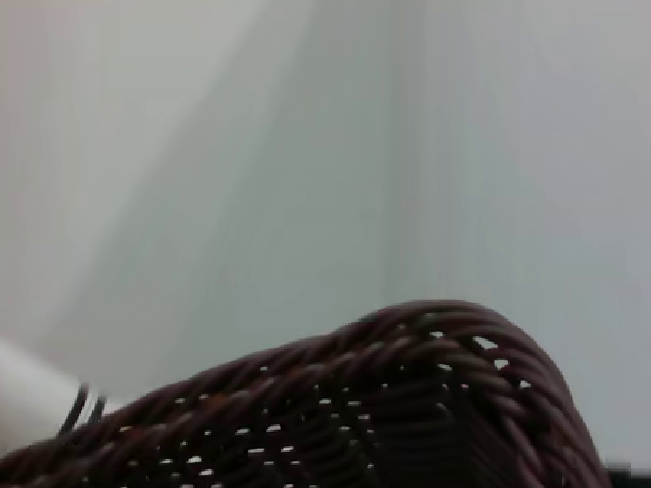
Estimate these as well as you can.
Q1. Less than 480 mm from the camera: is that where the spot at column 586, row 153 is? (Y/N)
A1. N

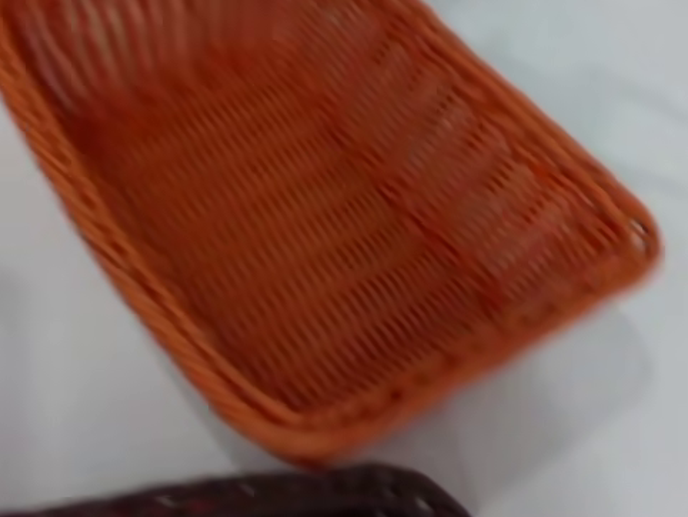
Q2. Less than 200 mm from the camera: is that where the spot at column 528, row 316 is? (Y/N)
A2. N

